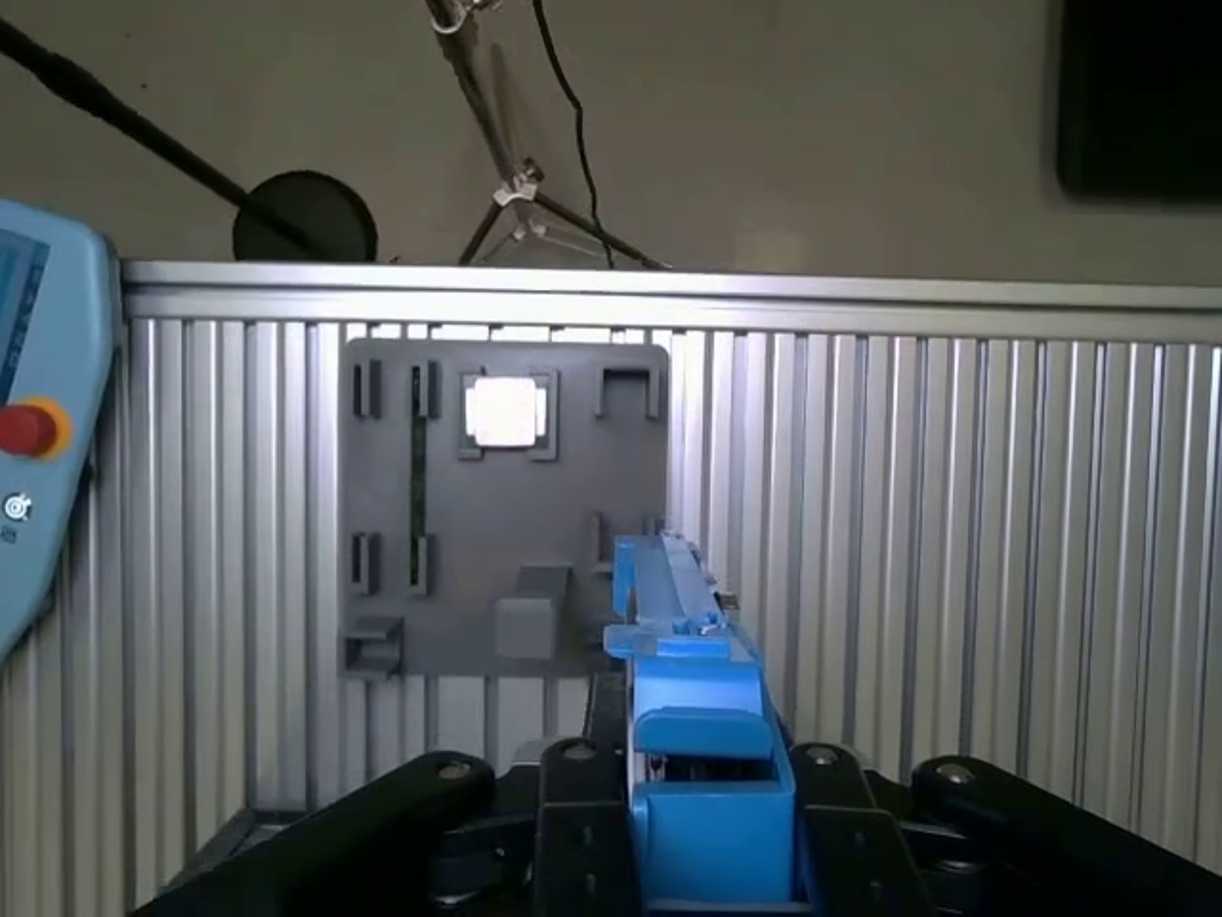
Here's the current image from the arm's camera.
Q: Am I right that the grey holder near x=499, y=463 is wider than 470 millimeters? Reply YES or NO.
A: NO.
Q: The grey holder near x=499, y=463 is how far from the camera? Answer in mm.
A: 479 millimeters.
